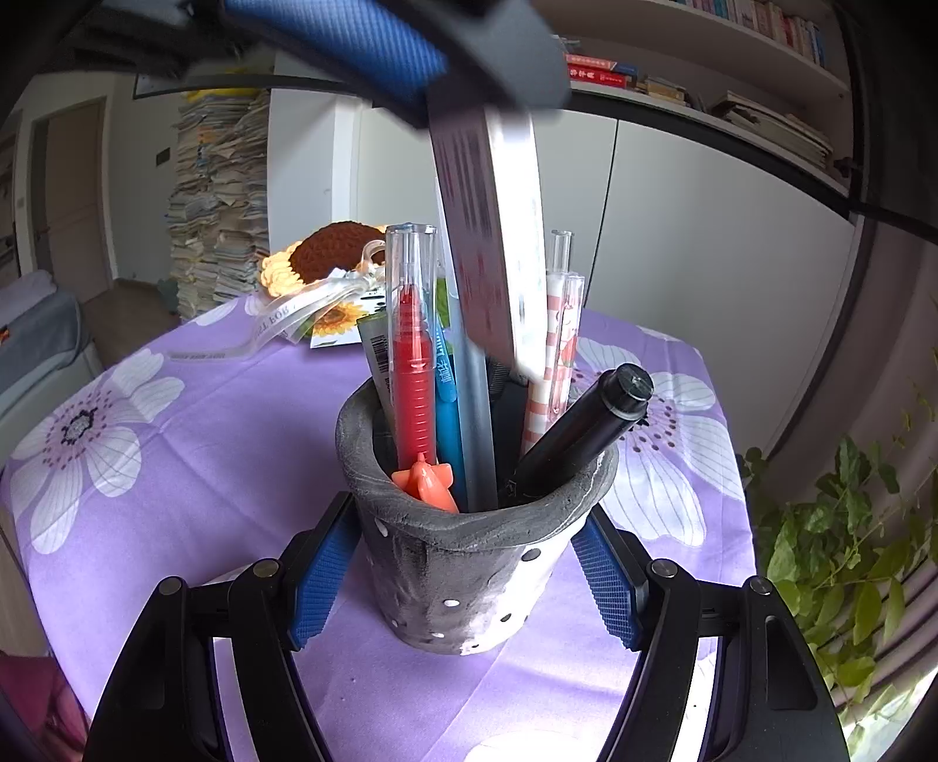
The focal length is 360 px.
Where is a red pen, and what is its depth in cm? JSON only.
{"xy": [411, 244], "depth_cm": 7.5}
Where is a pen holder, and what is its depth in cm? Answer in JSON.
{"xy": [457, 583], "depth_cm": 7.6}
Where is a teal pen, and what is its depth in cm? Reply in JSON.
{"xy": [447, 405], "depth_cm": 10.0}
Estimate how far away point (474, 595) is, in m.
0.081
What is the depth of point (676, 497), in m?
0.198
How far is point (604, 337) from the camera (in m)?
0.386
